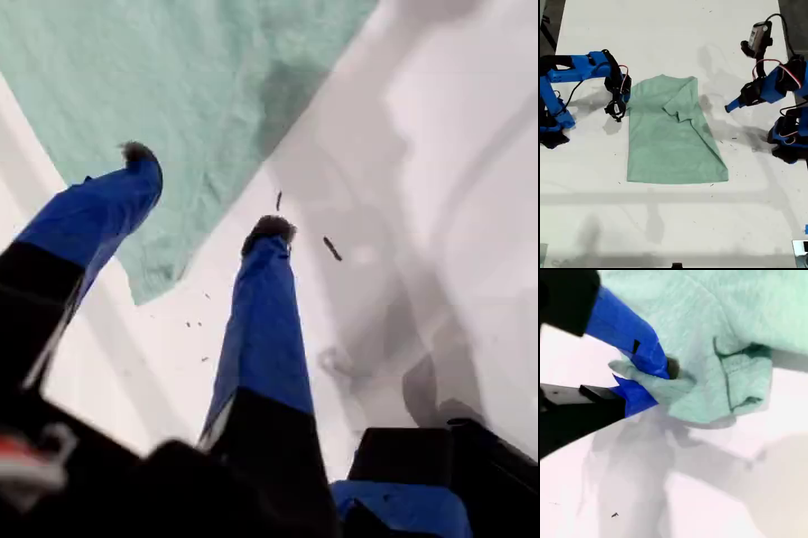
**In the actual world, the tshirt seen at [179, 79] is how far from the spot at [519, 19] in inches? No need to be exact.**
7

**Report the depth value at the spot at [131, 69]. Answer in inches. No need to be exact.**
13

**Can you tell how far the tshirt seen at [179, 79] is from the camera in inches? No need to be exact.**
12

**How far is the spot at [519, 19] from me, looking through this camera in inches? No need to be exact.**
10

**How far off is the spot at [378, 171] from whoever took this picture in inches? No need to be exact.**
11

